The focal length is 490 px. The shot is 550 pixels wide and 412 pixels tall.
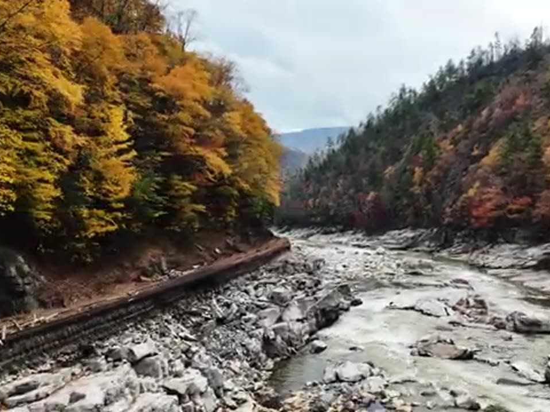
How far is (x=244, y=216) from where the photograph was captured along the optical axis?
39.4 metres

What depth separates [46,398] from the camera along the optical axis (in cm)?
1009

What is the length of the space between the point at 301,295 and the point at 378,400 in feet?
38.5

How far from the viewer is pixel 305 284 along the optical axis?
2921 centimetres

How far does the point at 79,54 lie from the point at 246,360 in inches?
502

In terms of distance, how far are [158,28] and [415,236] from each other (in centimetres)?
4792

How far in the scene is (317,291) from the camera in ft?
89.8

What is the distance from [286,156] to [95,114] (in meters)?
33.2

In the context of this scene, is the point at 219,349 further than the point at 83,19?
No

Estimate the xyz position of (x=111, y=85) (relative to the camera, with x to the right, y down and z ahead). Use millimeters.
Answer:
(-6753, -4980, 19787)

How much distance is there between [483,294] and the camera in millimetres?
30269

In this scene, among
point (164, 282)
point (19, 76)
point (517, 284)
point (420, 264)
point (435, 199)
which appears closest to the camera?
point (19, 76)

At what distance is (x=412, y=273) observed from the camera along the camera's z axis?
38993 mm

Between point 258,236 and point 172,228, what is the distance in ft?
53.6

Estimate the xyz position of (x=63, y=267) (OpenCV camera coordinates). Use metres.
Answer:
(-7.70, 2.25, 17.35)

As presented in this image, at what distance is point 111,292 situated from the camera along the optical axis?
18412 millimetres

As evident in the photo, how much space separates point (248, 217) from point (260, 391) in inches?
1019

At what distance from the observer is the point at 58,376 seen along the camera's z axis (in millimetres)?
11380

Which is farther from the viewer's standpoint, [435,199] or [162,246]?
[435,199]

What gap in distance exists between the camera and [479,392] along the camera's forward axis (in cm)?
1496

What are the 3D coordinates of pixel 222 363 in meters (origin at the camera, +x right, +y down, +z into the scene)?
(-1.72, 5.11, 15.77)

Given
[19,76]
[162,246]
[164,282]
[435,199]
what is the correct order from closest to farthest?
[19,76] < [164,282] < [162,246] < [435,199]
